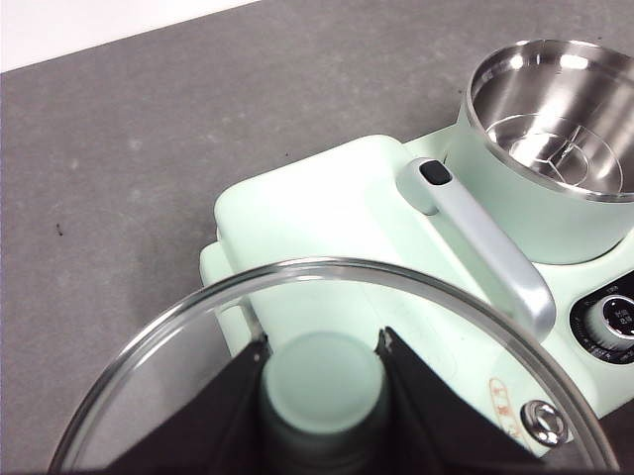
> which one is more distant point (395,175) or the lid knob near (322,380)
Point (395,175)
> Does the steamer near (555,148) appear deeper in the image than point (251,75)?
No
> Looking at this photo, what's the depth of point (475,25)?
61.1 centimetres
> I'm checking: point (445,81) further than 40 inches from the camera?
No
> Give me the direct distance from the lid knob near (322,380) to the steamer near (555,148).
36.3 centimetres
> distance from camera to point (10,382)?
35.1 centimetres
